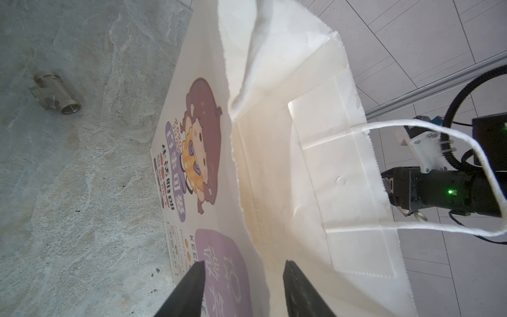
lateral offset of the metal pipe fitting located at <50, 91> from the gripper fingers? Roughly 24.8 cm left for the metal pipe fitting located at <50, 91>.
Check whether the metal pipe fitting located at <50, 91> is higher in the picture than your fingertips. Yes.
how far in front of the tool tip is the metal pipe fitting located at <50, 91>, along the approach 18.6 cm or so.
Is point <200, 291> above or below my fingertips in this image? Point <200, 291> appears below the fingertips in the image.
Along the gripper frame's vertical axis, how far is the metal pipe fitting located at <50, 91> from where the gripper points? The gripper's vertical error to the metal pipe fitting located at <50, 91>, expressed in its own frame, is 6.8 cm up.
